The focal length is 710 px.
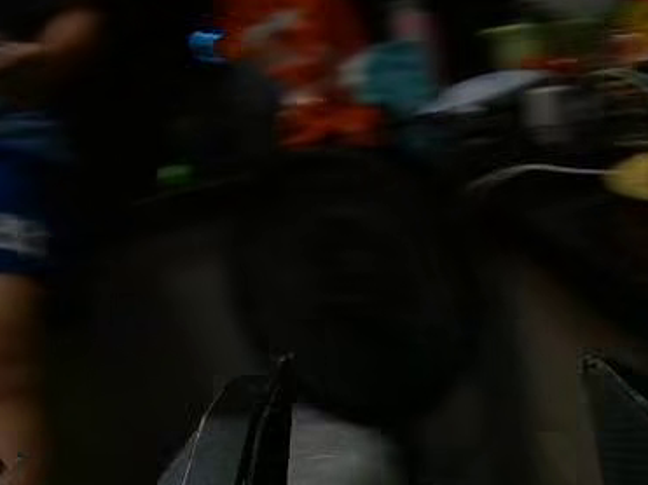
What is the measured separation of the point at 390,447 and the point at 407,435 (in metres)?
0.119

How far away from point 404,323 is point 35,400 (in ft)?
1.521

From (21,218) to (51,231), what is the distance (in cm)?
3.9

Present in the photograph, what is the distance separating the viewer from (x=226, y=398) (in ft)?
0.303

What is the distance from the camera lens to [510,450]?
77.4cm

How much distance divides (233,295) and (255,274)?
4.0cm

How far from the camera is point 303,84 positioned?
1305 millimetres

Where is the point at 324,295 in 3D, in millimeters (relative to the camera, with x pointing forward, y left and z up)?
(850, 0, -63)

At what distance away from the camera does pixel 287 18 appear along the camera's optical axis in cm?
128.8

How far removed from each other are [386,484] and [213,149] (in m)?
0.550

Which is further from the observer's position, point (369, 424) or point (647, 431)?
point (369, 424)

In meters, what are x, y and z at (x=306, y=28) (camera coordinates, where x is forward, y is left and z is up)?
(1.300, 0.030, 0.382)

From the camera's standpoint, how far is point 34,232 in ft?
3.101

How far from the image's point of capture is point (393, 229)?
820 mm

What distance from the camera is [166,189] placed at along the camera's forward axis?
41.67 inches

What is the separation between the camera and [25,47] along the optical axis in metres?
1.010

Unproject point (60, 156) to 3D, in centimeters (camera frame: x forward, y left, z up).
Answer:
(99.8, 35.5, 11.6)

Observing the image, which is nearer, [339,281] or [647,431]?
[647,431]

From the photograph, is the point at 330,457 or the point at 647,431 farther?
the point at 330,457

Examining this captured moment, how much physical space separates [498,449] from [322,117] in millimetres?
721

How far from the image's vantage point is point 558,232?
475mm
